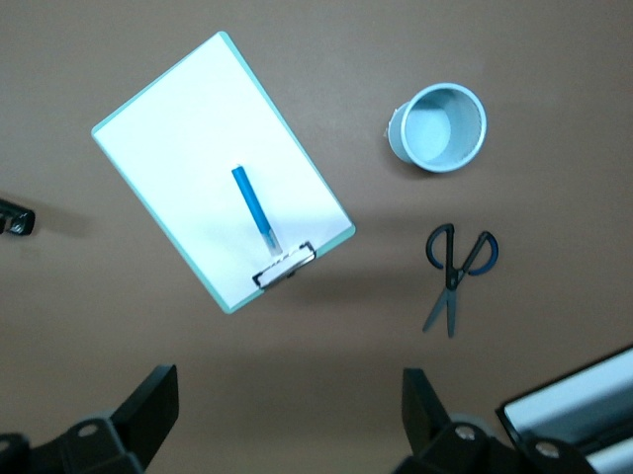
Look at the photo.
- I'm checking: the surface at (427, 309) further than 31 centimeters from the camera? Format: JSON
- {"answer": true}
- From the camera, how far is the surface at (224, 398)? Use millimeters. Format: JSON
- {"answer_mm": 578}
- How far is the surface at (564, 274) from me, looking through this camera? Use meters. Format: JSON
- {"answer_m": 0.528}
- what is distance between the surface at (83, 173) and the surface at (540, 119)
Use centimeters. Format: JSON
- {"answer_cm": 61.0}
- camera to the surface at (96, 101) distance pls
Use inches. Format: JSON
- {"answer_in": 19.6}
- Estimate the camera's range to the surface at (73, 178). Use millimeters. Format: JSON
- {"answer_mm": 518}
